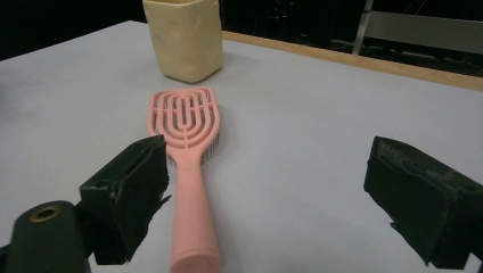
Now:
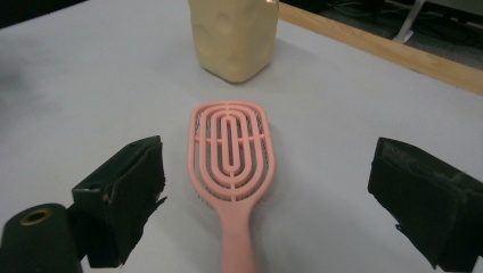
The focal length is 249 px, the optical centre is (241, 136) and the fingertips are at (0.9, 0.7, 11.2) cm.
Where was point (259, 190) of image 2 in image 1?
[207, 138]
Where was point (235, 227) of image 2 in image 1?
[188, 165]
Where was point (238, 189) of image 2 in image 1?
[190, 139]
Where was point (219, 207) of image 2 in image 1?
[174, 153]
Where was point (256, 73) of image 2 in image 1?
[210, 74]
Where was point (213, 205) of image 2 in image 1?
[170, 152]
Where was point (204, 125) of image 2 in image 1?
[162, 102]
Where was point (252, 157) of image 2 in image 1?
[201, 117]
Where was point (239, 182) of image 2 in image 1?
[191, 135]
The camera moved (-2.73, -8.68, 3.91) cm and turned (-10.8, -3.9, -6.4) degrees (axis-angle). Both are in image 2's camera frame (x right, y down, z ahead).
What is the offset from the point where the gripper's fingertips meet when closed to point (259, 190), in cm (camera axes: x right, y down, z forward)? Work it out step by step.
Match in image 1: (207, 138)
Lens distortion: small
Corrected for the turn = (207, 138) rotated by (10.8, 3.9, 6.4) degrees = (226, 88)
Parallax in y = 88 − 190 = -102 px
Pixels from centre = 88 − 136 = -48 px
Depth = (focal length × move down − pixels from centre × move ahead) / parallax = (249 × (-8.68) − (-48) × 3.91) / (-102) = (-2161.32 − (-187.68)) / (-102) = -1973.64 / (-102) = 19.3 cm
Right of the camera = (x − centre x) × depth / focal length = (259 − 241) × 19.3 / 249 = 1.4 cm
Down from the camera = (y − centre y) × depth / focal length = (190 − 136) × 19.3 / 249 = 4.2 cm
From the fingertips = (right, down, depth) − fingertips = (1.4, 4.2, 19.3) − (0.9, 0.7, 11.2) = (0.5, 3.5, 8.1) cm
Between the fingers? no
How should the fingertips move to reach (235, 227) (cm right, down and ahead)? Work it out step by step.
Match in image 1: (188, 165)
Lens distortion: small
Corrected for the turn = (188, 165) rotated by (10.8, 3.9, 6.4) degrees = (205, 113)
Parallax in y = 113 − 227 = -114 px
Pixels from centre = 113 − 136 = -23 px
Depth = (focal length × move down − pixels from centre × move ahead) / parallax = (249 × (-8.68) − (-23) × 3.91) / (-114) = (-2161.32 − (-89.93)) / (-114) = -2071.39 / (-114) = 18.2 cm
Right of the camera = (x − centre x) × depth / focal length = (235 − 241) × 18.2 / 249 = -0.4 cm
Down from the camera = (y − centre y) × depth / focal length = (227 − 136) × 18.2 / 249 = 6.7 cm
From the fingertips = (right, down, depth) − fingertips = (-0.4, 6.7, 18.2) − (0.9, 0.7, 11.2) = (-1.3, 6.0, 7.0) cm
Between the fingers? no
